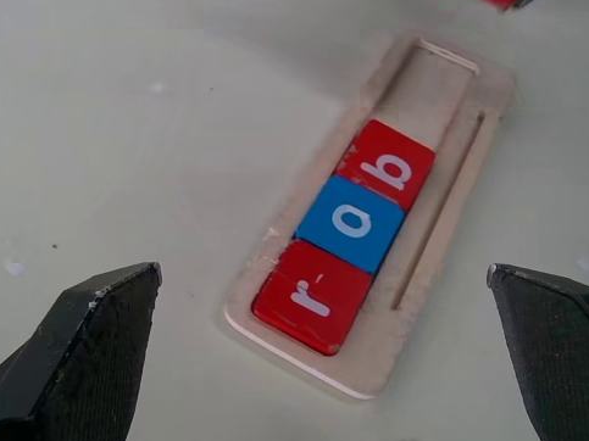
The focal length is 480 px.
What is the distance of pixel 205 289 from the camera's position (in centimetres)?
16.4

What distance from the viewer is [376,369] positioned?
0.506 ft

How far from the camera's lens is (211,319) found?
0.159 m

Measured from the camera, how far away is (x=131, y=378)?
3.19 inches

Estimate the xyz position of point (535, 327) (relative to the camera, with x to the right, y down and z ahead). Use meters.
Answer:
(0.042, 0.019, 0.084)

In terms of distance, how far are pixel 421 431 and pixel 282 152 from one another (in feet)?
0.375

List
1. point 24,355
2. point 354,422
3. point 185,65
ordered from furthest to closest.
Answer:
point 185,65, point 354,422, point 24,355

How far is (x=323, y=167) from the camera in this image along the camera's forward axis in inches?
7.56

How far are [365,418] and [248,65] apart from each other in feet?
0.507

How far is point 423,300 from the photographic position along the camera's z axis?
0.554ft

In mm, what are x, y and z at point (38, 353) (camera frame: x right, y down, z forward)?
(-34, 18, 61)

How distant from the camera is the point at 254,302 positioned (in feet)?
0.522

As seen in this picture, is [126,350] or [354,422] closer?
[126,350]

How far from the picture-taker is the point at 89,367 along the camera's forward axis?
0.066 m

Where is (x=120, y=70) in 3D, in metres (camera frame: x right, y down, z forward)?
(-0.074, -0.064, 0.206)

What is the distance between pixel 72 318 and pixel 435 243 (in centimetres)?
14.2

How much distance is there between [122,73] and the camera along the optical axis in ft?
0.674

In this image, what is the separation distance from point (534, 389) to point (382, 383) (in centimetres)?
7.3

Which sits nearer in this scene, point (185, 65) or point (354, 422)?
point (354, 422)

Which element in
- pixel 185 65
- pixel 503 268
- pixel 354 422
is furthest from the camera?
pixel 185 65

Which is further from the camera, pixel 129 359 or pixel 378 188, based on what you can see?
pixel 378 188

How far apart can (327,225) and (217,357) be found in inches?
2.34

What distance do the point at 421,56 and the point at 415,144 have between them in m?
0.058
